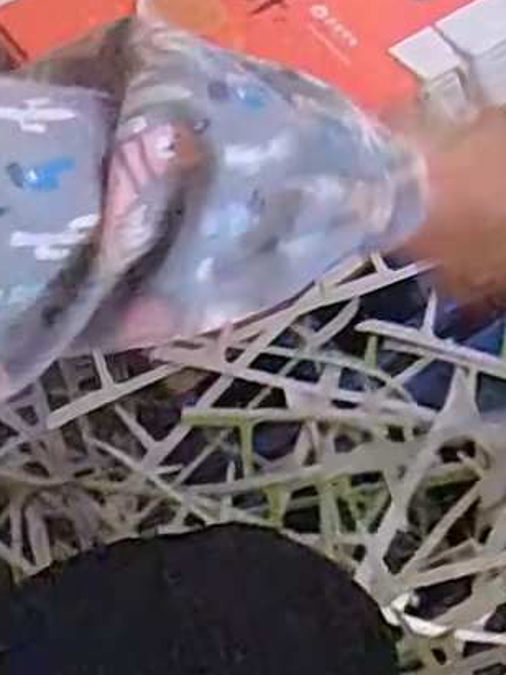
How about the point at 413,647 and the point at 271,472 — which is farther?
the point at 271,472

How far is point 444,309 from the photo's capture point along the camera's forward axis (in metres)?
0.786

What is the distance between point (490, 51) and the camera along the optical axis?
781mm

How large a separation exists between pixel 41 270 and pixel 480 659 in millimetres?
380

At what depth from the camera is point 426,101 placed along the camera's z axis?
2.557ft

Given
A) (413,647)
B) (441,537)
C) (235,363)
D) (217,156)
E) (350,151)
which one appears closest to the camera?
(217,156)

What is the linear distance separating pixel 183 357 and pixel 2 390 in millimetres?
384

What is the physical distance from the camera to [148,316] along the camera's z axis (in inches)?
13.83

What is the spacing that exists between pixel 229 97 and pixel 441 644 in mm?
383

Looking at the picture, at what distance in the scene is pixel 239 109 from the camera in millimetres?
320

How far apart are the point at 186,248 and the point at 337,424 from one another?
400mm

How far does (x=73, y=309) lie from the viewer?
33.6 cm

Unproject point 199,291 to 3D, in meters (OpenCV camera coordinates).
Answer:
(-0.018, -0.016, 0.349)

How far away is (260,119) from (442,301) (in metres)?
0.482

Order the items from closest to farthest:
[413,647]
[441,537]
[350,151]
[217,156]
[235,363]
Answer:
[217,156]
[350,151]
[413,647]
[441,537]
[235,363]

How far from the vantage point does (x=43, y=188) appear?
302 mm

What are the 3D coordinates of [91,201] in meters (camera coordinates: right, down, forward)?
(-0.051, -0.042, 0.312)

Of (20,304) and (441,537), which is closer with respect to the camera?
(20,304)

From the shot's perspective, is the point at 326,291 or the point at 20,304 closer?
the point at 20,304

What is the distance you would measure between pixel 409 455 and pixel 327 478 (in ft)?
0.196

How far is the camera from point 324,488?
67.3 centimetres

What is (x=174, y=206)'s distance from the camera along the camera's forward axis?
13.32 inches

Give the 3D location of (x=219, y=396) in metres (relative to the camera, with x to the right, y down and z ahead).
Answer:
(-0.024, 0.041, 0.730)
